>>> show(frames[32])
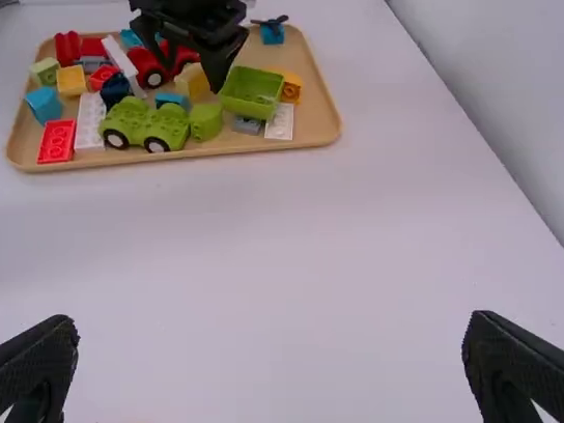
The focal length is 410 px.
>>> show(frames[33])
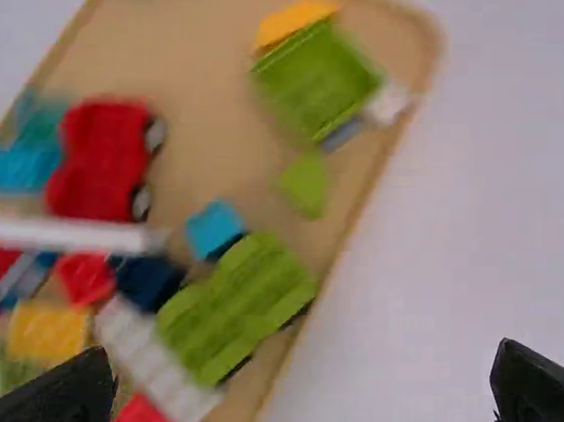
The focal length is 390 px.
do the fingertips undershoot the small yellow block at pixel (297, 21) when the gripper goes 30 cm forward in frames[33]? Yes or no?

No.

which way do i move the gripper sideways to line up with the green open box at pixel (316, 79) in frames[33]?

Right.

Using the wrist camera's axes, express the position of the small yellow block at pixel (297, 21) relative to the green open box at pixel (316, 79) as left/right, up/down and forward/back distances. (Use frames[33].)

1.3 cm left, 4.3 cm up and 0.5 cm forward.

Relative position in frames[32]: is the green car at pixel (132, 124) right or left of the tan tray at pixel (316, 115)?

Left.

